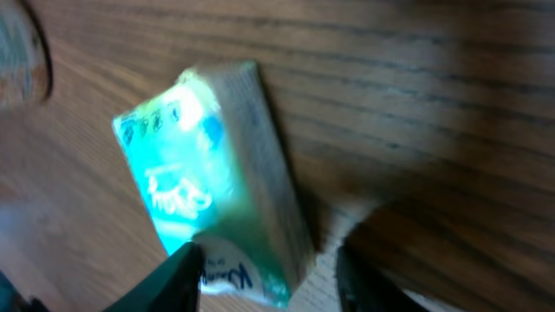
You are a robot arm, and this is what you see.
Question: From the jaws, how far left or right is the teal packet near 197,139? A rough figure will do.
Answer: 2cm to the left

Question: Up or down from the gripper's aim in the wrist cam: how far to the teal packet near 197,139? A rough figure will do.
Answer: 4cm up

Question: Along the viewing direction, how far away is the teal packet near 197,139? A rough figure will do.
Answer: 8cm

